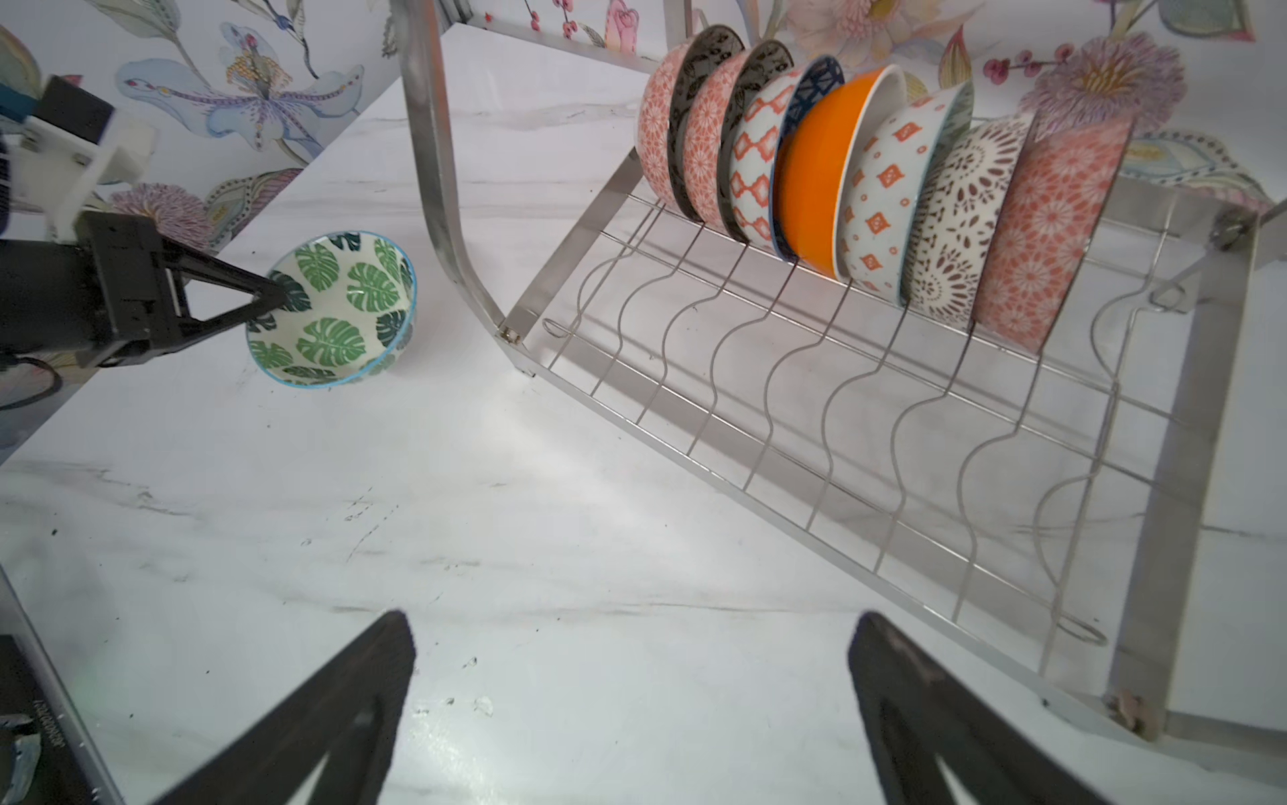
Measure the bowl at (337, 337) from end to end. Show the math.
Real size: about 10.9 cm
Endpoints: (331, 233), (331, 386)
Size in pixels = 386 - 233 = 153 px
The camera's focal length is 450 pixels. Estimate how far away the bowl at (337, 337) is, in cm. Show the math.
Depth = focal length * real size / size in pixels = 450 * 10.9 / 153 = 32.1 cm
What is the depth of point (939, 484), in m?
0.29
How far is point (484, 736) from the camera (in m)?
0.27
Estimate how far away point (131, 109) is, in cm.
43.9
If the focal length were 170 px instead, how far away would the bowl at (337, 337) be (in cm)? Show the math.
Depth = focal length * real size / size in pixels = 170 * 10.9 / 153 = 12.1 cm
